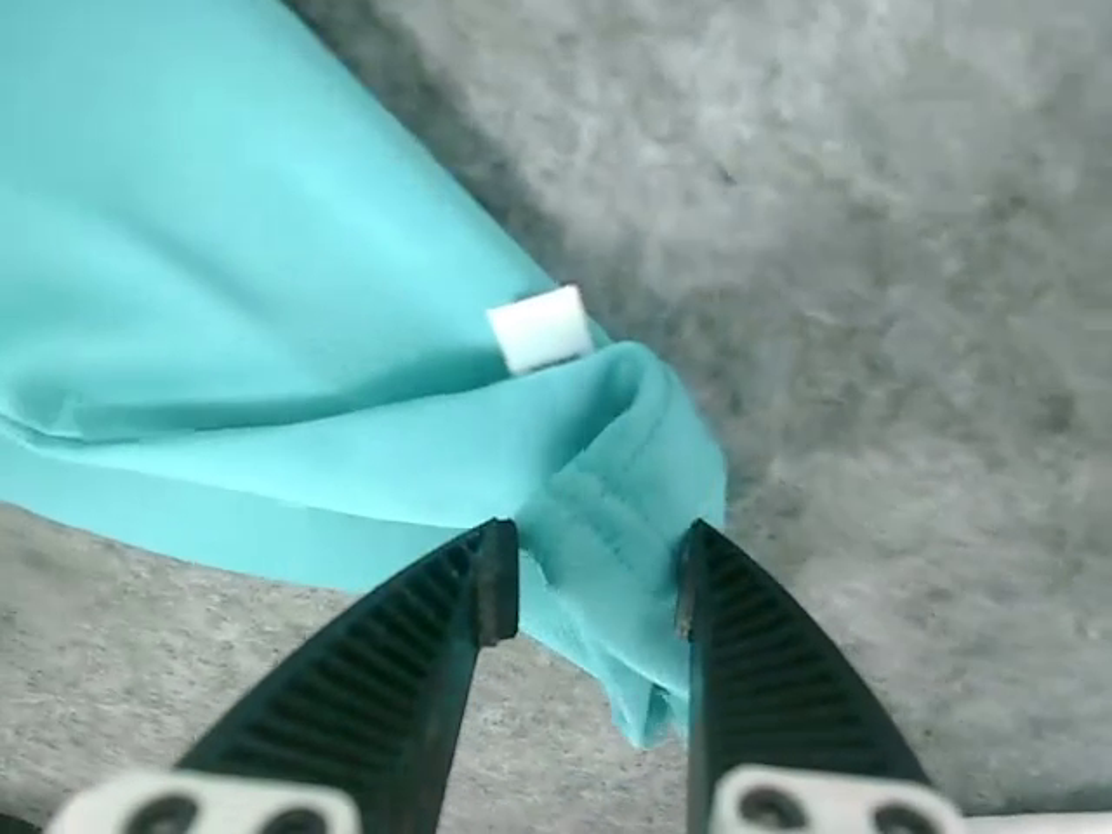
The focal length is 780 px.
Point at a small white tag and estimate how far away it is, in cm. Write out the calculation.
Position in the image: (539, 327)
Opposite edges: (498, 345), (585, 316)
Size in pixels = √((585 − 498)² + (345 − 316)²) = 92 px
Actual size ≈ 1.5 cm
Distance from the camera = focal length × actual size / size in pixels = 780 × 1.5 / 92 = 12.7 cm
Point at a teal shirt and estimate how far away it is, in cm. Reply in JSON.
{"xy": [261, 313], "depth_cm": 12.6}
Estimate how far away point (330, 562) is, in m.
0.15
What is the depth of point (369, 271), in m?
0.12
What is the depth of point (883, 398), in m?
0.14
